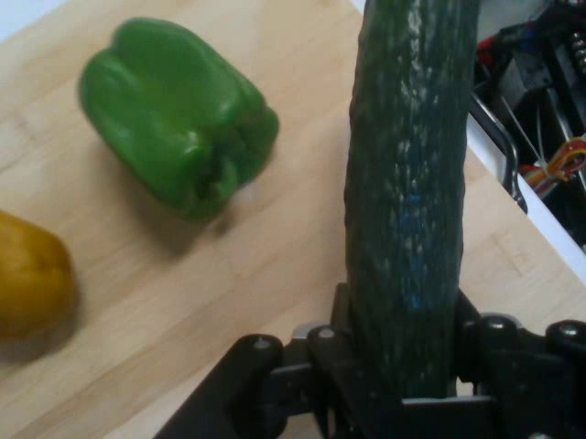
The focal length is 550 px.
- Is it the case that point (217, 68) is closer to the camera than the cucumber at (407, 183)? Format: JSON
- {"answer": false}
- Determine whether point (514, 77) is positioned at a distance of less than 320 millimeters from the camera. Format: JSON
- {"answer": false}
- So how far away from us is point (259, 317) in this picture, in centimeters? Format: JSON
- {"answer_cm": 26.0}
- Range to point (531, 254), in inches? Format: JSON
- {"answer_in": 10.2}
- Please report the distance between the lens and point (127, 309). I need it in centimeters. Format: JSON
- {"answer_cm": 26.5}
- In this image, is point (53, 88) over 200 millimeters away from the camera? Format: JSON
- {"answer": true}
